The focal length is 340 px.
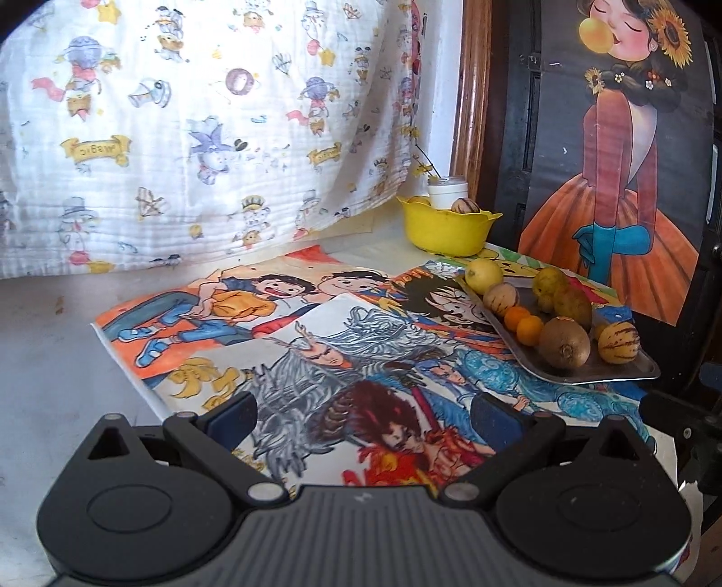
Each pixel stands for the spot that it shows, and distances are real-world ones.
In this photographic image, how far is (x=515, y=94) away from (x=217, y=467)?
1.08 m

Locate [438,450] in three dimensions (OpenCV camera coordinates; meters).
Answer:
(0.045, 0.082, 0.188)

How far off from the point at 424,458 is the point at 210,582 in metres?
0.16

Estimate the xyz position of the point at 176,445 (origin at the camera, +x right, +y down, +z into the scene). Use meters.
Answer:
(-0.051, 0.036, 0.075)

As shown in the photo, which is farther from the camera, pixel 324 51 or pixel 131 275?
pixel 324 51

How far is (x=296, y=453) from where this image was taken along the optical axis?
0.16 meters

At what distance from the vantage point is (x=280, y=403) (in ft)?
0.67

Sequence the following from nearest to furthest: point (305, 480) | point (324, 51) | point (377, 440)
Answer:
point (305, 480) < point (377, 440) < point (324, 51)

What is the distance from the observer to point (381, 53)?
486mm

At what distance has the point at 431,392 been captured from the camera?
0.778 ft

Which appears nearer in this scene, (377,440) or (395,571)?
(395,571)

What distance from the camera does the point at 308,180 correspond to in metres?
0.43

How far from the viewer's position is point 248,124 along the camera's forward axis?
31.5 centimetres

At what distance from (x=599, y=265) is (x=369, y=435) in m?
0.94

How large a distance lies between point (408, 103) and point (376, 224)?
0.27 m

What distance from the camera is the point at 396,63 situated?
0.52 m

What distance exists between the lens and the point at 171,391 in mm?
184

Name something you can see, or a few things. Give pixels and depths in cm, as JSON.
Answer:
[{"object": "lemon", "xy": [483, 276], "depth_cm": 44.3}, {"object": "printed cloth", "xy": [203, 136], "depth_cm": 28.1}, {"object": "metal tray", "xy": [587, 377], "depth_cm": 26.3}, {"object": "large painted poster", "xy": [632, 181], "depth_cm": 66.0}, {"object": "bowl", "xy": [445, 228], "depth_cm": 59.5}, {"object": "kiwi", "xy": [564, 344], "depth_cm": 27.0}]
